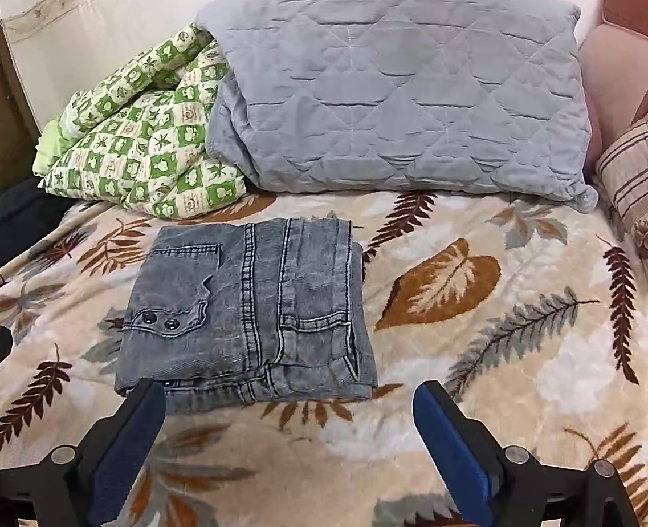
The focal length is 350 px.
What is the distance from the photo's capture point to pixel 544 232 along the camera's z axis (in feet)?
1.429

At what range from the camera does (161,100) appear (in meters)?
0.531

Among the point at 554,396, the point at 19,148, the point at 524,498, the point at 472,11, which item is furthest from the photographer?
the point at 19,148

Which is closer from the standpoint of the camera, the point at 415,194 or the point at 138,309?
the point at 138,309

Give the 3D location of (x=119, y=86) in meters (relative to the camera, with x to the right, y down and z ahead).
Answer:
(-0.361, -0.334, 0.500)

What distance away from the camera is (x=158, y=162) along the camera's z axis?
0.465 meters

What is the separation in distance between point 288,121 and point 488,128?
28.5cm

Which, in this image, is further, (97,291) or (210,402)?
(97,291)

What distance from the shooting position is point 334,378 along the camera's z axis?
265 millimetres

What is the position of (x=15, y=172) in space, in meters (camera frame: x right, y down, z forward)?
(-0.894, -0.293, 0.707)

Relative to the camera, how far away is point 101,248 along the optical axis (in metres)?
0.460

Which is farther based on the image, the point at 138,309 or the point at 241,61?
the point at 241,61

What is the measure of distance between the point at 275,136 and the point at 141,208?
0.806 feet

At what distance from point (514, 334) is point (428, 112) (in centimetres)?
31.3

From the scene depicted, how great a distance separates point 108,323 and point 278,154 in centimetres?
31.7

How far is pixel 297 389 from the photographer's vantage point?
0.265 meters

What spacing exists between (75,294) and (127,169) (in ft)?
0.714

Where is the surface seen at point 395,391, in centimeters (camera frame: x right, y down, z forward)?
(6.5, 11.0, 28.8)

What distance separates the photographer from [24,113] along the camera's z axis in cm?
68.8

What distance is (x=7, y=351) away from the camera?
0.129 meters

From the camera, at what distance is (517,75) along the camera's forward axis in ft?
1.347

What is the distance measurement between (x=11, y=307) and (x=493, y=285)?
670 mm

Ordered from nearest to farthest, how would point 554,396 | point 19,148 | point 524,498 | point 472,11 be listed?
point 524,498
point 554,396
point 472,11
point 19,148
